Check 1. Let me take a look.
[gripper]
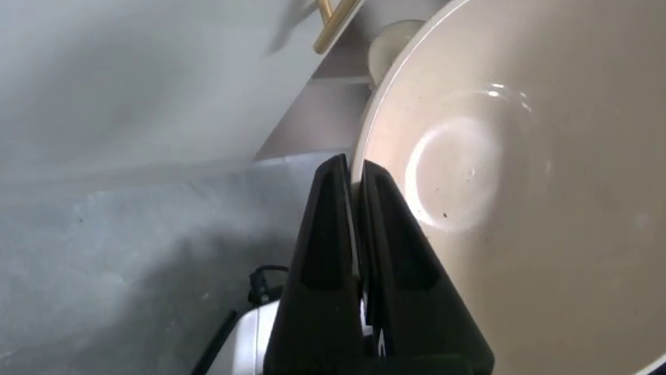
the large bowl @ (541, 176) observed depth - 176 millimeters
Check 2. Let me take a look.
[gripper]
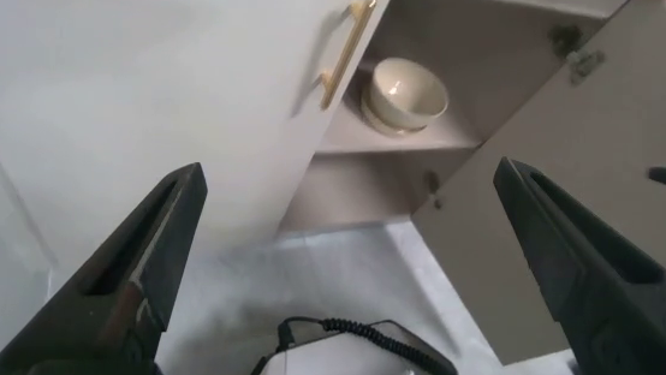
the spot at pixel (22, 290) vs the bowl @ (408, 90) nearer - The spot at pixel (22, 290)
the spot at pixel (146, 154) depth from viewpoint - 482 millimeters
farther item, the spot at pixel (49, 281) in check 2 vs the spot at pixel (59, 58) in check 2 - The spot at pixel (49, 281) in check 2
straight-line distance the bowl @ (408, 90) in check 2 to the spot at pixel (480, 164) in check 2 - 232 millimeters
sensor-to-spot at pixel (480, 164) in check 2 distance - 838 millimeters
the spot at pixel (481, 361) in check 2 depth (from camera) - 1010 millimeters
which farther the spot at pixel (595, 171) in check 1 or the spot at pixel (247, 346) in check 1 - The spot at pixel (247, 346) in check 1
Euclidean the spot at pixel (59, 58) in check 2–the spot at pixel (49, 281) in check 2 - 557 millimeters
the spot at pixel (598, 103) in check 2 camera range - 635 millimeters
